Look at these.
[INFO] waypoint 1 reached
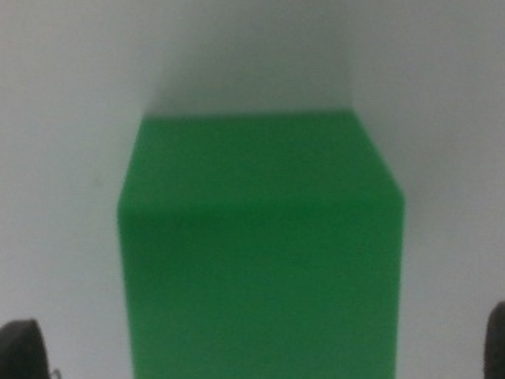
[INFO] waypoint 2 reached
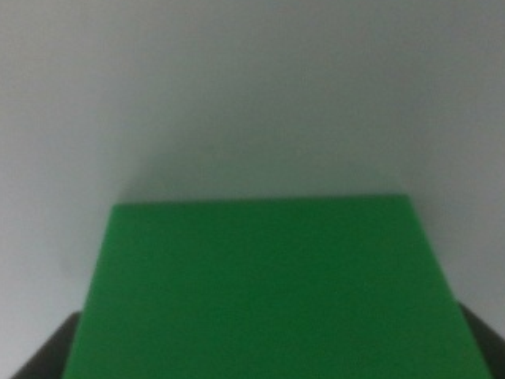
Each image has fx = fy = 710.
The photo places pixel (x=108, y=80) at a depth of 110 millimetres.
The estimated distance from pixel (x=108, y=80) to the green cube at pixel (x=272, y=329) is 45 millimetres.
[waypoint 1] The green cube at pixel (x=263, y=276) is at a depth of 118 millimetres.
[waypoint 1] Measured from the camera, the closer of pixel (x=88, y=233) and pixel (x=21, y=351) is pixel (x=21, y=351).
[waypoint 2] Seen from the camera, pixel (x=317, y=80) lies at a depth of 110 millimetres.
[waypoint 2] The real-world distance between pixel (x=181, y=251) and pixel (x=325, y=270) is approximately 23 millimetres.
